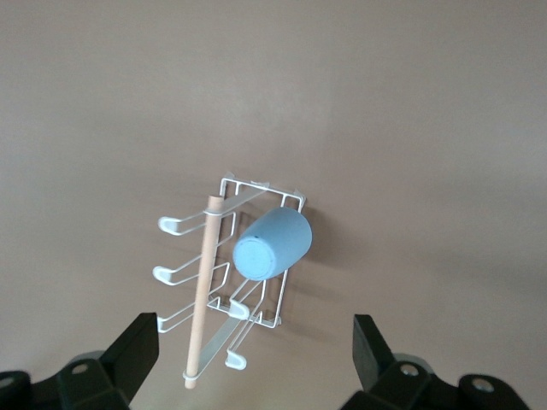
**Is the width of the cup too great for fingers that open to 20 centimeters? Yes or no?**
No

**In camera-relative terms, what left/right, up/down and forward/back movement carries the wooden rod near (202, 295) to the position of the cup near (271, 243)? (in cm)**
7.9 right, 6.1 up, 1.7 back

